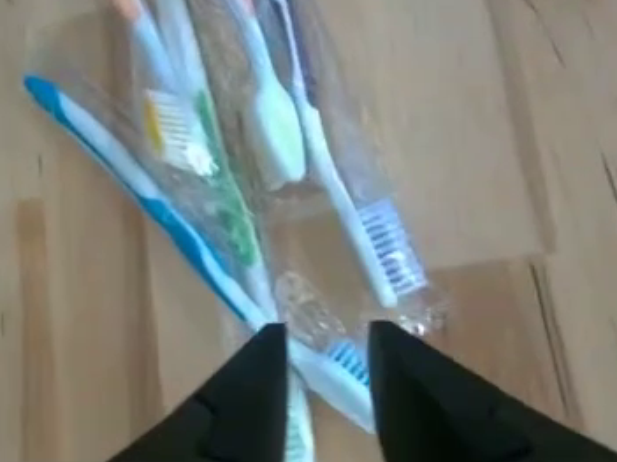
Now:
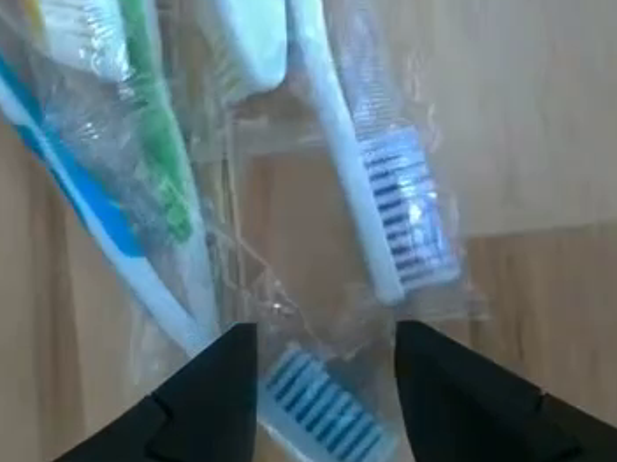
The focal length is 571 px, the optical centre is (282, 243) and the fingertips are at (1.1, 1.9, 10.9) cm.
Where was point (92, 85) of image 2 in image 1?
[191, 178]
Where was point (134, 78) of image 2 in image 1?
[217, 173]
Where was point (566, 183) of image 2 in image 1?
[467, 237]
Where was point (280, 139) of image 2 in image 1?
[306, 210]
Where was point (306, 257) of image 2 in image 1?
[330, 279]
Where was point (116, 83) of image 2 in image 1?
[206, 176]
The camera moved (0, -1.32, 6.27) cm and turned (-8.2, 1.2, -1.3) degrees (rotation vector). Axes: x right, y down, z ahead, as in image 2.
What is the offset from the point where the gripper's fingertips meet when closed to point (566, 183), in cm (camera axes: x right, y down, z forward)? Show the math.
Match in image 1: (467, 237)
Lens distortion: small
With the camera's turn undone = (467, 237) rotated by (8.2, -1.2, 1.3) degrees = (457, 159)
Disparity in x = 457 − 566 = -109 px
Pixels from centre = 457 − 282 = 175 px
Depth = (focal length × move right − pixels from centre × move ahead) / disparity = (571 × 0 − 175 × 6.27) / (-109) = (0 − 1097.25) / (-109) = -1097.25 / (-109) = 10.1 cm
Right of the camera = (x − centre x) × depth / focal length = (566 − 282) × 10.1 / 571 = 5.0 cm
Down from the camera = (y − centre y) × depth / focal length = (183 − 243) × 10.1 / 571 = -1.1 cm
From the fingertips = (right, down, depth) − fingertips = (5.0, -1.1, 10.1) − (1.1, 1.9, 10.9) = (3.9, -3.0, -0.8) cm
Would closing now pinch that exact spot? no
